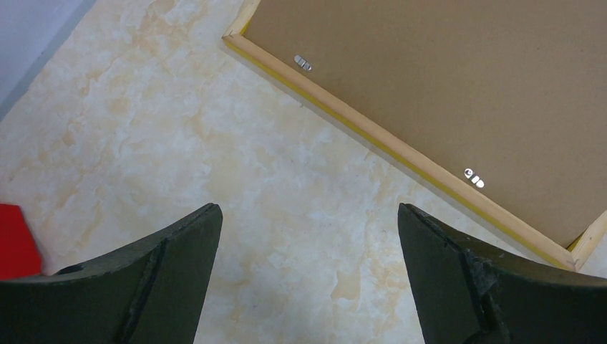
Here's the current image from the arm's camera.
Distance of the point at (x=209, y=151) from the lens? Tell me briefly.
Looks like 35.5 cm.
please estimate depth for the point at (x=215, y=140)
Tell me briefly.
Roughly 35.6 cm from the viewpoint.
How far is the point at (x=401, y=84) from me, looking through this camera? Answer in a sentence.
I'd say 33.6 cm.
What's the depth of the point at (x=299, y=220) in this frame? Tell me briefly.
33.5 cm from the camera.
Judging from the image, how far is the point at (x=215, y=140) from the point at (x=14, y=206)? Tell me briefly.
Looks like 25.6 cm.
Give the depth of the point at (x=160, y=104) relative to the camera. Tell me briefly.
36.8 cm or so.
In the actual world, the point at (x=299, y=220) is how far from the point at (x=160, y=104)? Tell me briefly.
approx 21.6 cm
